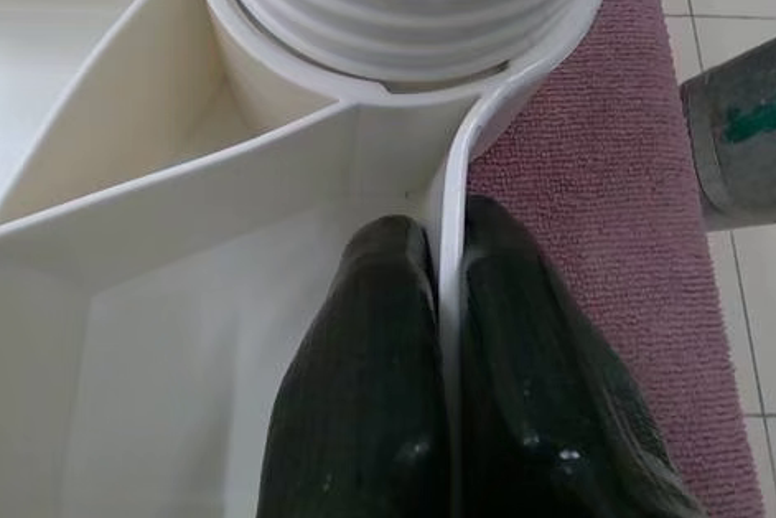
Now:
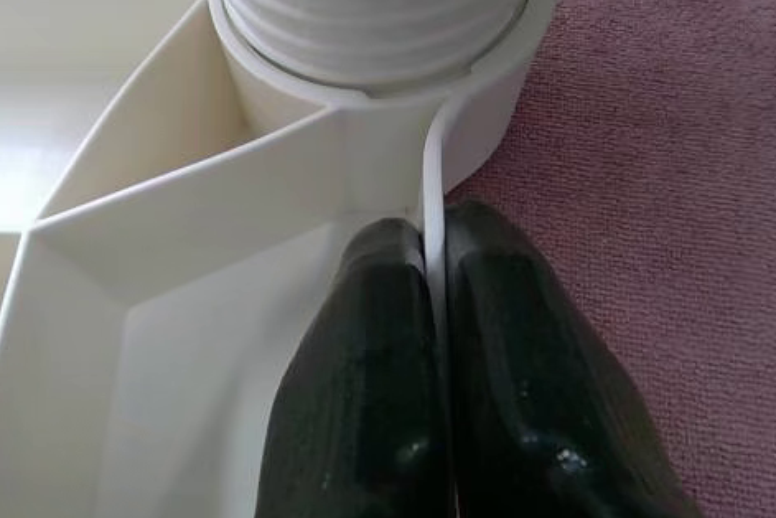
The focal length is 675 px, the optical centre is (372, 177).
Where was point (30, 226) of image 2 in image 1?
moved
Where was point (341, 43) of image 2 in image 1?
moved
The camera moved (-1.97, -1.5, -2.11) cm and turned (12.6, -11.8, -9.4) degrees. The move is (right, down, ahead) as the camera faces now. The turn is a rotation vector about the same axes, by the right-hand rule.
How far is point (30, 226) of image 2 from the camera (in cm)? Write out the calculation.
Match in image 1: it moved, so can't triangulate
Depth by eye ≈ 12.2 cm
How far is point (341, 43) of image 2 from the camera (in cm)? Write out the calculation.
Match in image 1: it moved, so can't triangulate
Depth by eye ≈ 10.5 cm
